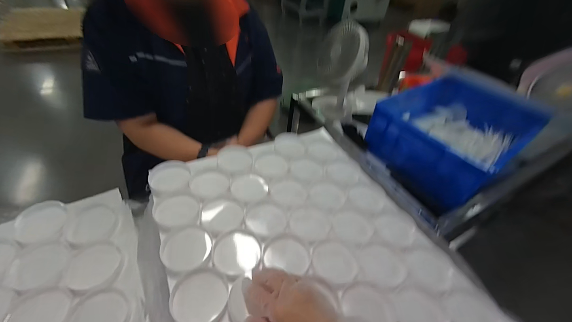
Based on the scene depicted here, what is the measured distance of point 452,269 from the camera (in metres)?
0.417

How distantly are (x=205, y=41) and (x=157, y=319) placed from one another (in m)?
0.566

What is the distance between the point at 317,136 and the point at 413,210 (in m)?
0.280

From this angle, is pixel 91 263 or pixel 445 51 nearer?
pixel 91 263

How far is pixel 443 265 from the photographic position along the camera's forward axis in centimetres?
42.1

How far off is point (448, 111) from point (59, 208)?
3.572 feet

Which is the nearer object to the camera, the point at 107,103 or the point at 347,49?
the point at 107,103

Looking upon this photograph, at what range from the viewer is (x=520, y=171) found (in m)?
0.836

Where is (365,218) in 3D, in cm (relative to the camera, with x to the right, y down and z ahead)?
(15.0, 10.9, 46.7)

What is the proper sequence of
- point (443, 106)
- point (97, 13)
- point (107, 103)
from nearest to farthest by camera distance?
1. point (97, 13)
2. point (107, 103)
3. point (443, 106)

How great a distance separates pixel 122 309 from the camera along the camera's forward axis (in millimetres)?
370

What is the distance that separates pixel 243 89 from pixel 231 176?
12.19 inches

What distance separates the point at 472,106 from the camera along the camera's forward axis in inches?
33.04

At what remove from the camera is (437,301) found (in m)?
0.378

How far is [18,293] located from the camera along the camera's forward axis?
1.194 feet

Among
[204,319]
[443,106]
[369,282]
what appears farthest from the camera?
[443,106]

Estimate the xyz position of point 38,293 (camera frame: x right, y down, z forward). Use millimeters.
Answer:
(-365, 196, 366)

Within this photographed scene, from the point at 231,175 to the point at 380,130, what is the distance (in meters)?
0.420

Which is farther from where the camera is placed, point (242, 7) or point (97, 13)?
point (242, 7)

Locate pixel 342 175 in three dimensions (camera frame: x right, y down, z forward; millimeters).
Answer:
(125, 33, 553)

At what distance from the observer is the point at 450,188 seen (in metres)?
0.553

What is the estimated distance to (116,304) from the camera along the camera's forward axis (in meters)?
0.371

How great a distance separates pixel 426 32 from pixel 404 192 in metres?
1.193
